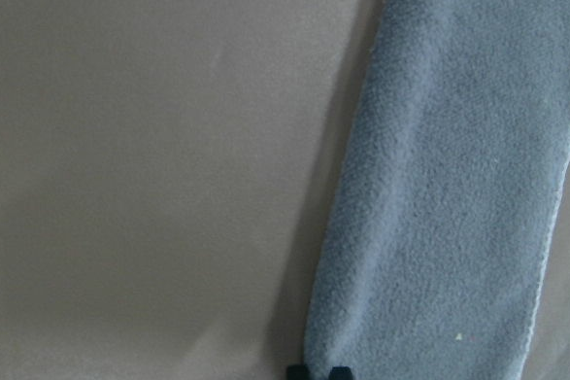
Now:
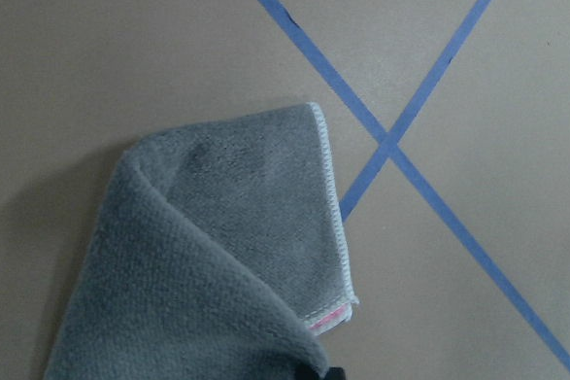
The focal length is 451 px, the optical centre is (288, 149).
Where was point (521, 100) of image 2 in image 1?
out of view
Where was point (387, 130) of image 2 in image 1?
out of view
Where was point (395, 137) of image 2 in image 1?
out of view
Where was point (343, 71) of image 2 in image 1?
out of view
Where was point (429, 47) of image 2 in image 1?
out of view
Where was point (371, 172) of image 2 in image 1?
out of view
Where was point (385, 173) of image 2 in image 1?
out of view
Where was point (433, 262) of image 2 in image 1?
out of view
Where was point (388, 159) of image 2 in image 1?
out of view
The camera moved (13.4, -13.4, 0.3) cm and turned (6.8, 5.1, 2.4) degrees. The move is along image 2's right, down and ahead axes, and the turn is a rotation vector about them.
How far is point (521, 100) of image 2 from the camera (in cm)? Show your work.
Same point in image 1: out of view, so can't triangulate
Depth by eye ≈ 35.0 cm
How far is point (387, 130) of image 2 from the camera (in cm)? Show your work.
Same point in image 1: out of view, so can't triangulate
Depth by eye ≈ 28.2 cm
